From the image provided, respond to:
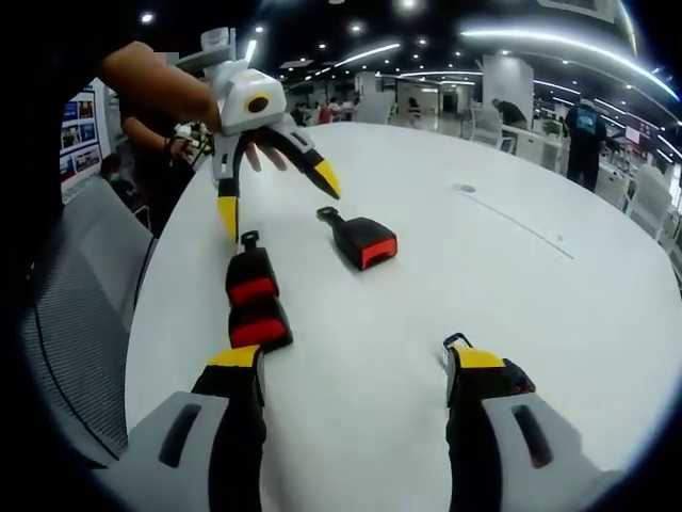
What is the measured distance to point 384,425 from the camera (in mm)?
116

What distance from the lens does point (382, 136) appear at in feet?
3.217

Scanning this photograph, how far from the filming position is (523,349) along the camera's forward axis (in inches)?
5.43

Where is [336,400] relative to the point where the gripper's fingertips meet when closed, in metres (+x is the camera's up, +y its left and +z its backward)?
(-0.042, 0.012, -0.009)

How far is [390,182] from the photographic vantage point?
0.442m

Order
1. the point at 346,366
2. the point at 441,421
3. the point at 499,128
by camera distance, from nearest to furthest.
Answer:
1. the point at 441,421
2. the point at 346,366
3. the point at 499,128

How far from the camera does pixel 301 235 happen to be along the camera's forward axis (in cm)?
31.0

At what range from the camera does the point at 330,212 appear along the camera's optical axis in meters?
0.341

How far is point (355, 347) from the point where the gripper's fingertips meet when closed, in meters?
0.046

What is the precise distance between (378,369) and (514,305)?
0.150m

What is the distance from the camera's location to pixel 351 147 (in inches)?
29.89

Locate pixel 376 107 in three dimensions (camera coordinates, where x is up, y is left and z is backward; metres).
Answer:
(1.133, -0.225, -1.488)

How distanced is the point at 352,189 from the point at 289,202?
12.4cm

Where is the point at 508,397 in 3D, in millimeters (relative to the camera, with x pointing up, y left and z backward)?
(-53, -59, -53)

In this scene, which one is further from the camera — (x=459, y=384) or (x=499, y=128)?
(x=499, y=128)

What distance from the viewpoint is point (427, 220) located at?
314 mm

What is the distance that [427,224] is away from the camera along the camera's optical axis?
0.305 m

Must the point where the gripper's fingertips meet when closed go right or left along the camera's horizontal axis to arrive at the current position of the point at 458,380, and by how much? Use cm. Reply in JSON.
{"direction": "right", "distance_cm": 4.3}

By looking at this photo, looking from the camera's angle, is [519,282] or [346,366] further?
[519,282]

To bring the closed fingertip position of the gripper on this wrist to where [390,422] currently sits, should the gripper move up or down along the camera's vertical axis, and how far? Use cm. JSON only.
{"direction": "down", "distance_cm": 5.2}

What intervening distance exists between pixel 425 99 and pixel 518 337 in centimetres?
589.5

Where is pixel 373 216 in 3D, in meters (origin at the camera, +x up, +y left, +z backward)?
(0.055, -0.039, -0.335)

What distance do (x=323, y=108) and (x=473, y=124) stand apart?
3.166m

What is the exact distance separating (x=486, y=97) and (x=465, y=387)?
218.83 inches

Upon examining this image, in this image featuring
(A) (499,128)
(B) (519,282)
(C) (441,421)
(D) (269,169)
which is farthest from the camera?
(A) (499,128)

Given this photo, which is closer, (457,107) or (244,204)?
(244,204)

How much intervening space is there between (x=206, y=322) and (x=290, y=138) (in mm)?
227
